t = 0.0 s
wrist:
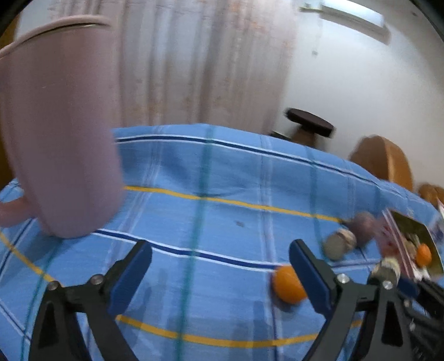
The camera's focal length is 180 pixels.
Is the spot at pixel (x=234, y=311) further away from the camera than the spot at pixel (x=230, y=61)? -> no
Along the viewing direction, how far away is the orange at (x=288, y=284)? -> 0.128 meters
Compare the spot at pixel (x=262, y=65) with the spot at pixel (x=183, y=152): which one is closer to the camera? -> the spot at pixel (x=183, y=152)
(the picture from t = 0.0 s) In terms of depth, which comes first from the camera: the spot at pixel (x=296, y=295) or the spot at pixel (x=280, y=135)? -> the spot at pixel (x=296, y=295)
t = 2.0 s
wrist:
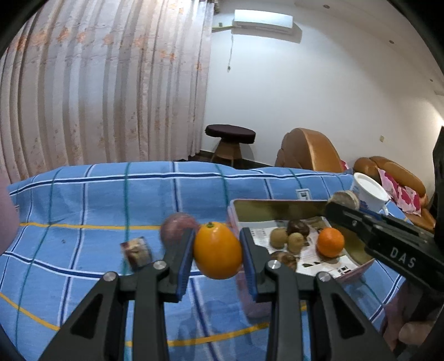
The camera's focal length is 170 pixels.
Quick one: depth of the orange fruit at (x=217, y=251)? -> 0.098 meters
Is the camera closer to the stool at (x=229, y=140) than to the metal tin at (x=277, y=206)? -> no
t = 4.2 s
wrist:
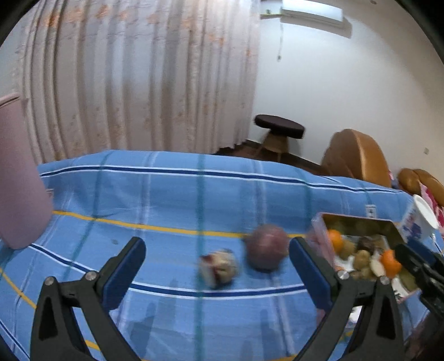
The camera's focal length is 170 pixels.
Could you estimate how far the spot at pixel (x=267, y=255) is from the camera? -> 0.157 meters
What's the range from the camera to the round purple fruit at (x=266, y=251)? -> 0.157 meters
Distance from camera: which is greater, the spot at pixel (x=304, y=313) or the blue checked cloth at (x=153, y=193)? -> the blue checked cloth at (x=153, y=193)
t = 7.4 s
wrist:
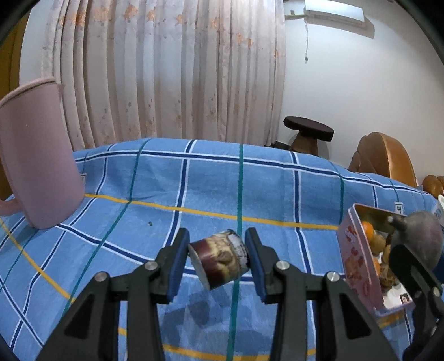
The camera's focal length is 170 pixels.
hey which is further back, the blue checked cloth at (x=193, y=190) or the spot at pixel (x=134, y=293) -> the blue checked cloth at (x=193, y=190)
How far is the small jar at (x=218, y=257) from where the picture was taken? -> 0.092 meters
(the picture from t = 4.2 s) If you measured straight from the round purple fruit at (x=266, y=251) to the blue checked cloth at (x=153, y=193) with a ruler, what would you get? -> 0.157 meters
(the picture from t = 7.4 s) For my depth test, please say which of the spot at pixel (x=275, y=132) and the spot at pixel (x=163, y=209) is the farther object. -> the spot at pixel (x=275, y=132)
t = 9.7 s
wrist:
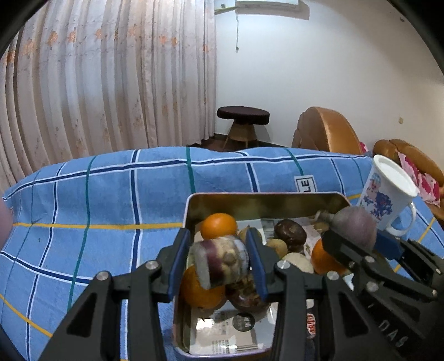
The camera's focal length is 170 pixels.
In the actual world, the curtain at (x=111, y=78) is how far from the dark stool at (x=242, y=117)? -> 1.323 meters
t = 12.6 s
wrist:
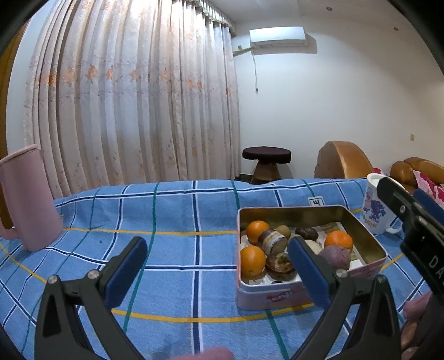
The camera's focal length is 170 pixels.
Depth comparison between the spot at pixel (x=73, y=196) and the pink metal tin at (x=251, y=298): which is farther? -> the spot at pixel (x=73, y=196)
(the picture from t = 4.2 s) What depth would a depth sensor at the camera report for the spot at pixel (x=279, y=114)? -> 2.195 meters
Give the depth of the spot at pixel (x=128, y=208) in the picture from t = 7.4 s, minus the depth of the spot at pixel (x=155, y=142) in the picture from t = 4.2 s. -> -0.940 meters
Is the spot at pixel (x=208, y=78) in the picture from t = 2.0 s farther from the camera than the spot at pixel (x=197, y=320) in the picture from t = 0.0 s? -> yes
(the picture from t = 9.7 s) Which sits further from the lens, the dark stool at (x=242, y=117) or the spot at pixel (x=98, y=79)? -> the dark stool at (x=242, y=117)
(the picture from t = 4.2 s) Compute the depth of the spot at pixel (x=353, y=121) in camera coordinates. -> 1.722 meters
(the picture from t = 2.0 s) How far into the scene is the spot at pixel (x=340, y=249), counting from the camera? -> 0.189 meters
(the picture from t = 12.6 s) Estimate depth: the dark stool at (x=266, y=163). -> 1.962 meters
